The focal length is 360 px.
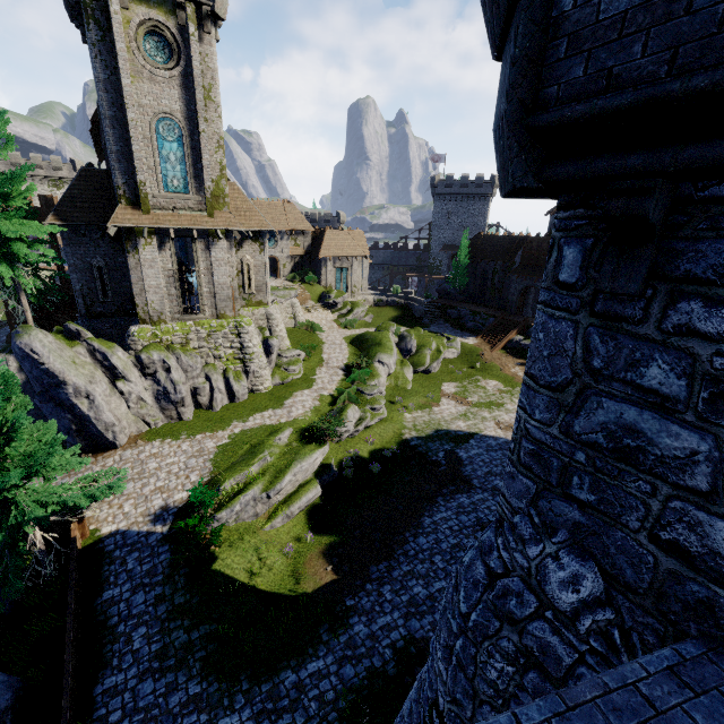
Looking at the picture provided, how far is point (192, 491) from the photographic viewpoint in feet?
49.1

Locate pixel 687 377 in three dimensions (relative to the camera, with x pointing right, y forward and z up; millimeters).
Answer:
(2523, 2809, -118)

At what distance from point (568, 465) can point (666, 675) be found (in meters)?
1.65

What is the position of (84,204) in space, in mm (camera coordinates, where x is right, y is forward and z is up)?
(-16207, 21125, 9209)

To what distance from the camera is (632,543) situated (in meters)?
3.33

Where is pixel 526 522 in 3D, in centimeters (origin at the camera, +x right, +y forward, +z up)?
(192, 423, -187)

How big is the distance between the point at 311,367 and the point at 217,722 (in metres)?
21.5

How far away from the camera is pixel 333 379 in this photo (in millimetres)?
27953

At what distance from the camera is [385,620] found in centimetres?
1334

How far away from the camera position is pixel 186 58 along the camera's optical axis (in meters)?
19.2

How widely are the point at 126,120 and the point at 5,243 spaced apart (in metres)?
8.50

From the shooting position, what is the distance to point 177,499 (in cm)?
1627

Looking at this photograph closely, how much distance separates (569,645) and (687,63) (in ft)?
16.3

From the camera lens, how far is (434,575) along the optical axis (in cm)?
1513

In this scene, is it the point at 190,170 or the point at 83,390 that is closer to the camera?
the point at 83,390

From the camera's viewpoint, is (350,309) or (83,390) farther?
(350,309)

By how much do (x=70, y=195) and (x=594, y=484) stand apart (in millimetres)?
28015

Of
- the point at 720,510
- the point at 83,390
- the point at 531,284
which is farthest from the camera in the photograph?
the point at 531,284

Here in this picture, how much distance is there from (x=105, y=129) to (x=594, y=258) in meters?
24.2

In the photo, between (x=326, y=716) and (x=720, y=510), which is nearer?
(x=720, y=510)

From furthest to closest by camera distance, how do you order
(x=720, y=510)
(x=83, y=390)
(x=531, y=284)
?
(x=531, y=284)
(x=83, y=390)
(x=720, y=510)

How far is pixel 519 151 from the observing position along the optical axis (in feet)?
10.2

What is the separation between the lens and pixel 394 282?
243 ft
